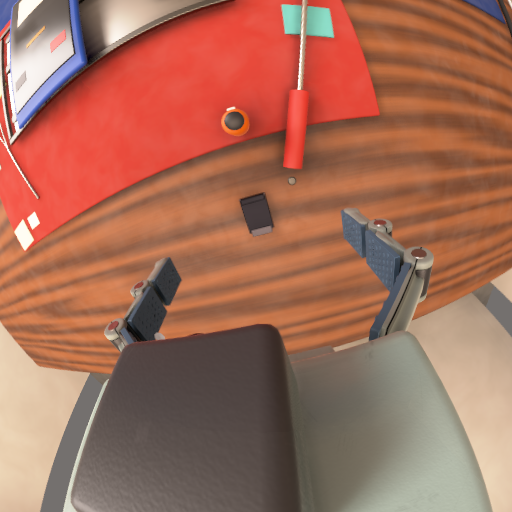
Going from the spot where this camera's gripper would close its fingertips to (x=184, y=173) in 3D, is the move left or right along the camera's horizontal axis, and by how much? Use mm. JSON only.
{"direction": "left", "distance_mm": 89}

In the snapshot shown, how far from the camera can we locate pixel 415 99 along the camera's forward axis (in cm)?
20.2

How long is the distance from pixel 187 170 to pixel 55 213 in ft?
0.82

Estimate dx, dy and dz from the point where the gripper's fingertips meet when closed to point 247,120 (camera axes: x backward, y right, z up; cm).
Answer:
(-0.8, -0.8, 11.7)

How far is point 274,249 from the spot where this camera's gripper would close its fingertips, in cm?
14.3

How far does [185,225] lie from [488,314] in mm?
2209

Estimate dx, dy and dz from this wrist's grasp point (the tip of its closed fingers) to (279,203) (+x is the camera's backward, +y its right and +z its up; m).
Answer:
(-0.109, 0.030, 0.060)

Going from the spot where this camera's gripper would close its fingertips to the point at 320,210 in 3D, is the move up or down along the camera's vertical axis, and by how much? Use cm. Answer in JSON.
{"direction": "up", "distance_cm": 5.3}

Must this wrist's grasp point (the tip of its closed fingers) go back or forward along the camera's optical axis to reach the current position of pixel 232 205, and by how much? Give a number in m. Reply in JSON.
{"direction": "forward", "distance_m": 0.109}

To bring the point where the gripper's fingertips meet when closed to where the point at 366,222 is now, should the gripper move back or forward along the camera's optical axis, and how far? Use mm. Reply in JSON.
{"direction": "back", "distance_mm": 43}

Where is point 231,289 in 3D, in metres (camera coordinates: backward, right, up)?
(-0.345, -0.038, -0.052)

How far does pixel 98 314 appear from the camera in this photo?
0.38 metres

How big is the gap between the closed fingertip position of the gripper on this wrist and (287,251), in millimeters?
149

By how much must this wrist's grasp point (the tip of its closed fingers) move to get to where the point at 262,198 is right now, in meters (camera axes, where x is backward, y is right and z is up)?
(-0.096, 0.008, 0.063)

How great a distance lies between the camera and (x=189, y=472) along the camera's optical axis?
0.050 feet

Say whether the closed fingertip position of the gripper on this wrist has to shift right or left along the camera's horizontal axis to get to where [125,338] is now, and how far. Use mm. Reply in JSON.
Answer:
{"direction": "left", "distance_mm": 68}

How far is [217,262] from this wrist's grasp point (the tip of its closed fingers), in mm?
160

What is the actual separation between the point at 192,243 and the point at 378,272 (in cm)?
24.9

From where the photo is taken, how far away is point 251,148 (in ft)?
0.81

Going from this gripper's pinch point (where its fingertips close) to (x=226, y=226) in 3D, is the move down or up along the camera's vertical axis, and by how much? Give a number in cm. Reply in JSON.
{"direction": "up", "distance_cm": 3.2}
